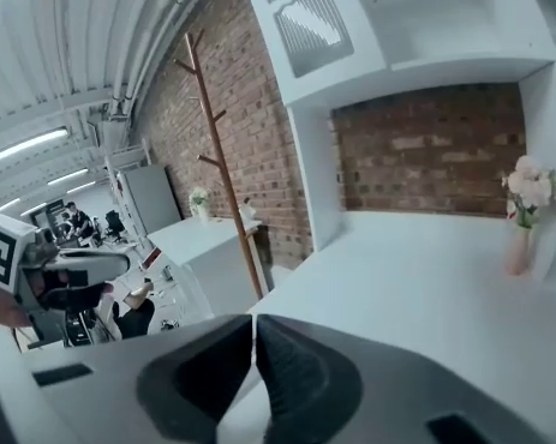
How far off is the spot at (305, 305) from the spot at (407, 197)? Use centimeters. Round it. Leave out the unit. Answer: 59
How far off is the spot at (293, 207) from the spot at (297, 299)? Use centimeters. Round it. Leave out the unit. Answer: 66
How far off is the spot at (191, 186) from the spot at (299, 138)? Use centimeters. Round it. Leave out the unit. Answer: 157
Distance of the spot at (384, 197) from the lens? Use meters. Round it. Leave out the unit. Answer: 0.72
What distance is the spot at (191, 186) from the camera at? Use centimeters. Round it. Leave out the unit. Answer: 177
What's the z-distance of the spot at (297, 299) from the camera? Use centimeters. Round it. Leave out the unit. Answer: 45
